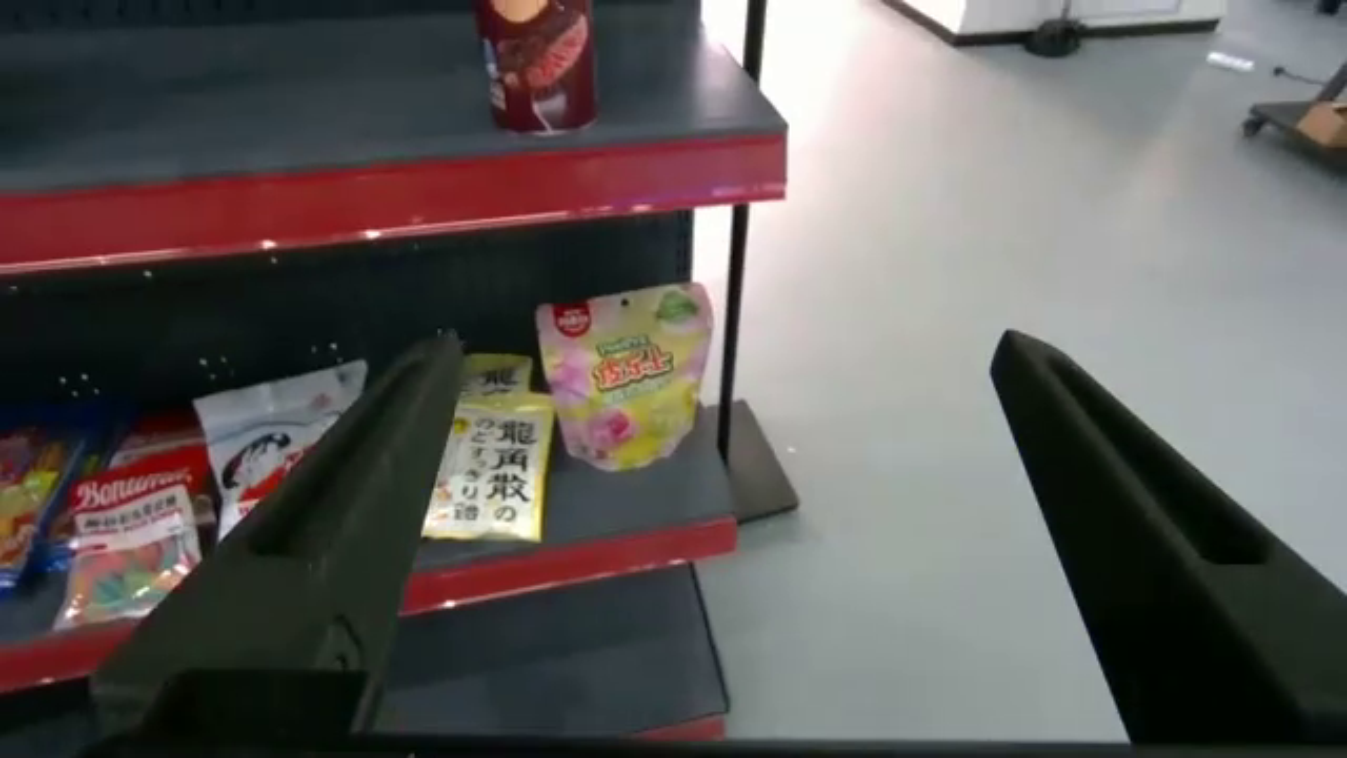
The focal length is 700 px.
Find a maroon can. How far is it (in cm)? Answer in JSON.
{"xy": [520, 64], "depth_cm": 37.9}
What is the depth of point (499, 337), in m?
0.88
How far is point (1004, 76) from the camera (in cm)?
276.8
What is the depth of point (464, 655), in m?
1.02
